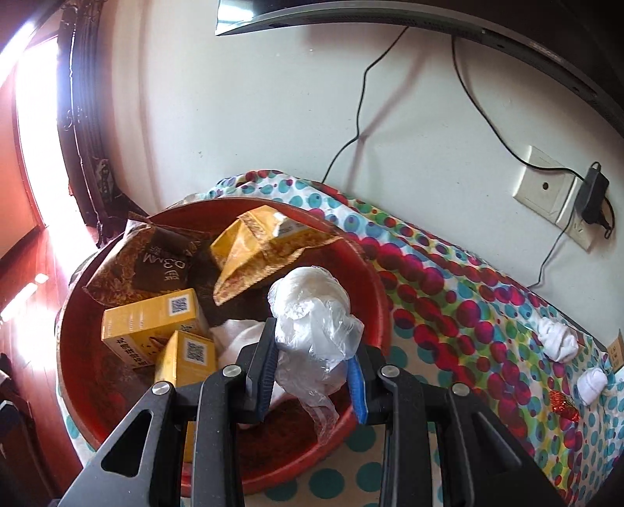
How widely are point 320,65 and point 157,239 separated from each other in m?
0.367

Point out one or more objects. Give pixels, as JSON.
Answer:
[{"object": "red bowl", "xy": [78, 351]}]

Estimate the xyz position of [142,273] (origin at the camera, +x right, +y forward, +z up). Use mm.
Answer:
(-163, 191, -8)

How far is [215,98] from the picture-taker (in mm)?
465

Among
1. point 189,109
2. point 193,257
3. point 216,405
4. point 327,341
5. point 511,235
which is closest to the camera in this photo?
point 216,405

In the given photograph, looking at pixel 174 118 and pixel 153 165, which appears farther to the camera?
pixel 153 165

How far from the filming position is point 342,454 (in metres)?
0.134

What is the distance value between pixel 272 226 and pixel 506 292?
1.092 ft

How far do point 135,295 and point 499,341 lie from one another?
38.5 cm

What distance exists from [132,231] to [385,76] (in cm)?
39.0

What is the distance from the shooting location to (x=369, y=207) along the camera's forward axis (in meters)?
0.373

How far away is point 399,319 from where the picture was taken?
0.756 feet

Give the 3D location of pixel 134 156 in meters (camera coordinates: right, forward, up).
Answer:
(-0.989, 0.977, 0.609)

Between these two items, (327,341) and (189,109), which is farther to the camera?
(189,109)

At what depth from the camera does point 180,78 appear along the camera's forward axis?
0.486m

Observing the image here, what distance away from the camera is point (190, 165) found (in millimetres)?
676

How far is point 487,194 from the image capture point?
27.1 centimetres

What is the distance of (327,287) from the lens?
0.398ft
